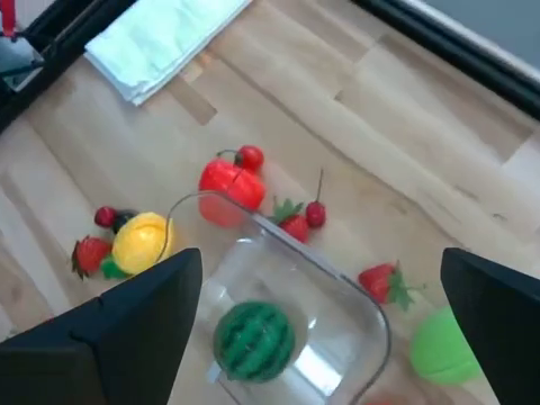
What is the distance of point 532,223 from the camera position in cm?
28.5

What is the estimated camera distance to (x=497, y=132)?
1.019ft

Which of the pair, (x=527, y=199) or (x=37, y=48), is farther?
(x=37, y=48)

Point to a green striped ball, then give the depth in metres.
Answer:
(254, 336), 0.267 metres

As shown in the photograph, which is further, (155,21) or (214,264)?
(155,21)

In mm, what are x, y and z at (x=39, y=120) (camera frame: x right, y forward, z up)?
(-276, 460, 98)

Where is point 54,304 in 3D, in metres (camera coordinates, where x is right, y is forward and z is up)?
(-0.217, 0.387, -0.103)

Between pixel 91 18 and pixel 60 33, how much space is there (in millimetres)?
44

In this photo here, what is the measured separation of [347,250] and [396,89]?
0.164m

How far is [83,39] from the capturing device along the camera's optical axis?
46.6 cm

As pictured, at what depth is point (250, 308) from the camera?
0.283 m

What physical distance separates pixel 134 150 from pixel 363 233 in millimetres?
261

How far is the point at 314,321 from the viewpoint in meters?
0.314

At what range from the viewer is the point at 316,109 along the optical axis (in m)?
0.364

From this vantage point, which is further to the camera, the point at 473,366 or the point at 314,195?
the point at 314,195

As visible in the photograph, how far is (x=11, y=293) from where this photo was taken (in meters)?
0.406

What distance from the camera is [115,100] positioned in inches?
17.20

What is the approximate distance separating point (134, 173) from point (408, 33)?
318 mm
